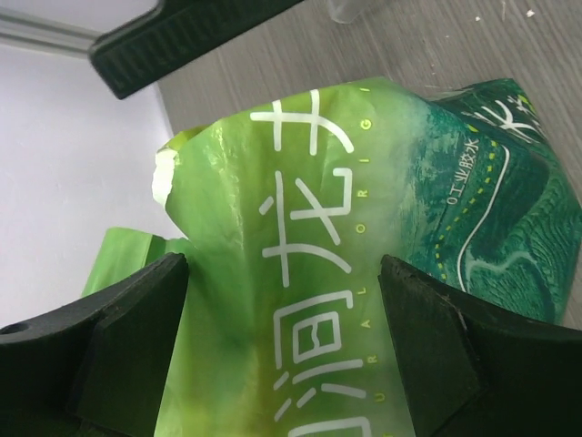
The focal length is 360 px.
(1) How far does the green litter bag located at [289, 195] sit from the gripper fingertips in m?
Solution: Around 0.035 m to the green litter bag.
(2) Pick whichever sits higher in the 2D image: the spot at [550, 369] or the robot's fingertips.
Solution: In the 2D image, the robot's fingertips appear higher than the spot at [550, 369].
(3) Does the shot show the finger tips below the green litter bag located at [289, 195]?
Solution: Yes.
